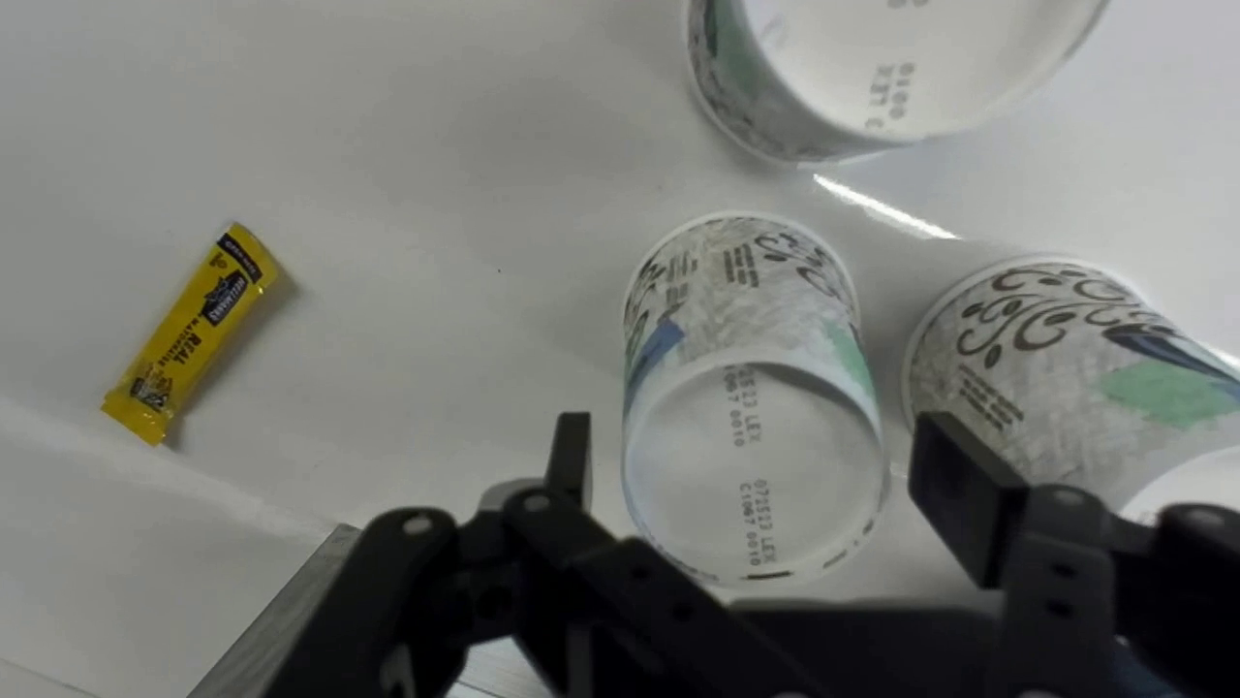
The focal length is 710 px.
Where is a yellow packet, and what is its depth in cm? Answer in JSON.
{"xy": [238, 272], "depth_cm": 27.4}
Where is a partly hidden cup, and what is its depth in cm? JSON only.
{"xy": [1048, 357], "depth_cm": 19.5}
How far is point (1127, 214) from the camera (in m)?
0.236
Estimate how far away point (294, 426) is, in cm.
30.2
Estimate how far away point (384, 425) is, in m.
0.296
